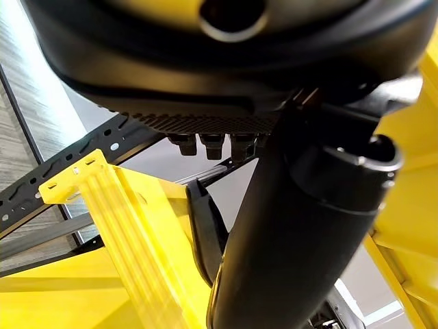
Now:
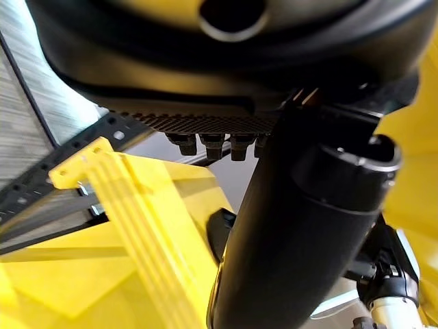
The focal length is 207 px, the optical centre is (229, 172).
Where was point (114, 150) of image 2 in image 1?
[108, 163]
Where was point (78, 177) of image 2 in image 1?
[68, 191]
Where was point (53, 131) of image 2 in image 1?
[44, 157]
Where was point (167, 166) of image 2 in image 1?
[162, 184]
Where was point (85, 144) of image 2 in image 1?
[79, 157]
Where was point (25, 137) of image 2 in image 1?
[14, 163]
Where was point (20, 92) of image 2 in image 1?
[14, 119]
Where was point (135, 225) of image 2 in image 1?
[127, 237]
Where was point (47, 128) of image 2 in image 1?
[38, 154]
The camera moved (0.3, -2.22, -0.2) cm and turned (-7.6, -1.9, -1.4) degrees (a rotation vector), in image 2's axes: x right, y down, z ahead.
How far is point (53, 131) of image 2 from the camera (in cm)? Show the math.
Match in image 1: (44, 157)
Lens distortion: small
With the camera's turn undone = (44, 157) rotated by (7.6, 1.9, 1.4) degrees = (53, 125)
Parallax in y = 125 - 131 = -6 px, too small to triangulate
Depth ~ 82.1 cm
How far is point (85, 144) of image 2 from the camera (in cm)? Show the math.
Match in image 1: (79, 157)
Lens distortion: small
With the camera's turn undone = (79, 157) rotated by (7.6, 1.9, 1.4) degrees = (87, 126)
Parallax in y = 126 - 144 = -18 px
Pixels from centre = 126 - 172 = -46 px
Depth = (focal length * move down - pixels from centre * move ahead) / parallax = (207 * (-2.22) - (-46) * (-0.2)) / (-18) = (-459.54 - 9.2) / (-18) = -468.74 / (-18) = 26.0 cm
